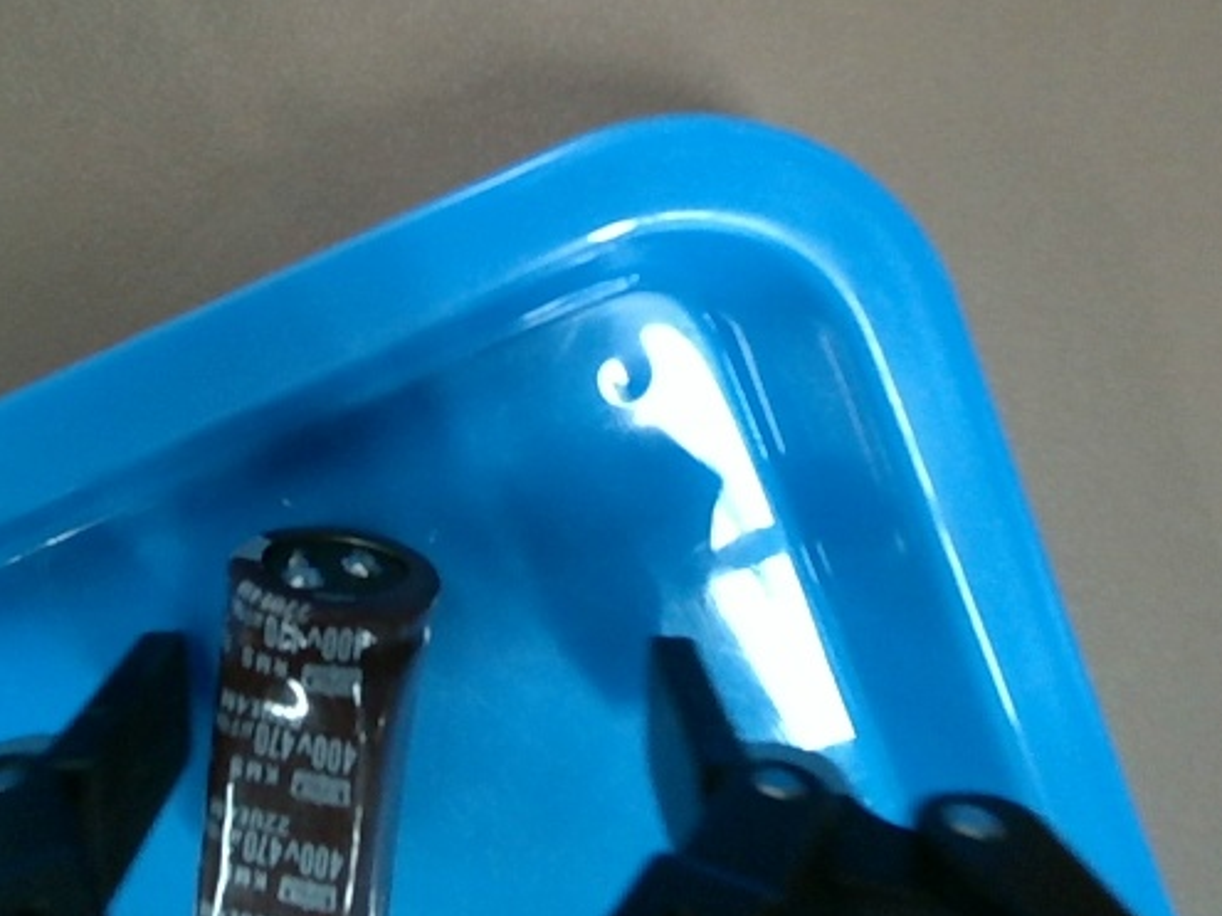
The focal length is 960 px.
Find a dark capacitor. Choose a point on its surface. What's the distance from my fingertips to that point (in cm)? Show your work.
Where the fingertips would meet: at (416, 703), depth ~ 16.4 cm
Dark capacitor: at (312, 714), depth ~ 12.5 cm
Ahead = object depth - fingertip depth = 12.5 - 16.4 = -3.9 cm
Right of the fingertips ~ -1.1 cm
Down from the fingertips ~ -1.3 cm
Total distance = sqrt(ahead**2 + right**2 + down**2) = sqrt((-3.9)**2 + (-1.1)**2 + (-1.3)**2) = 4.3 cm
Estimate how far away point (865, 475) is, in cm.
12.9
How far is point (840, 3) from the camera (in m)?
0.140
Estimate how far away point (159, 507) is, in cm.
14.4
